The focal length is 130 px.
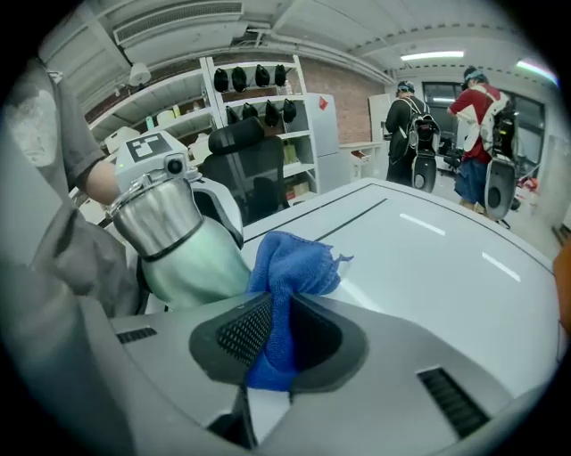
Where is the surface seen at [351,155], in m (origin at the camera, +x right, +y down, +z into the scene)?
(1.144, -1.208, 2.004)

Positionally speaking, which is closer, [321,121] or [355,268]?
[355,268]

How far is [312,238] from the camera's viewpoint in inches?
7.90

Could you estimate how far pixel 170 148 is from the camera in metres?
0.128

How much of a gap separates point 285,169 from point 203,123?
3.627ft

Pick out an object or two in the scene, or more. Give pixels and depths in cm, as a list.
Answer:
- blue cloth [287, 283]: 9.9 cm

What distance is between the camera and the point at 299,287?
0.100 meters

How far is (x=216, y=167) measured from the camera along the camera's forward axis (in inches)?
29.76

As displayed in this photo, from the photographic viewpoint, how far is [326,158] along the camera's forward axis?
5.710ft

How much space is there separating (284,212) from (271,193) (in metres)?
0.575

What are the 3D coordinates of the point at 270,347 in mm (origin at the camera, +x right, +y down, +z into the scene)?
(-11, 94, 83)

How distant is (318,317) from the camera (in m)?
0.071

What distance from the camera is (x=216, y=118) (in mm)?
945

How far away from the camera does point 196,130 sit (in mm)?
1299

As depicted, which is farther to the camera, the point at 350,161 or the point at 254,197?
the point at 350,161

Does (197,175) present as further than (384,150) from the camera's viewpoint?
No

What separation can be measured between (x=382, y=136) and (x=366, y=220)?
13.063 ft

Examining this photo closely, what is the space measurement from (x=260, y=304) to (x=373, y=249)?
0.495 feet
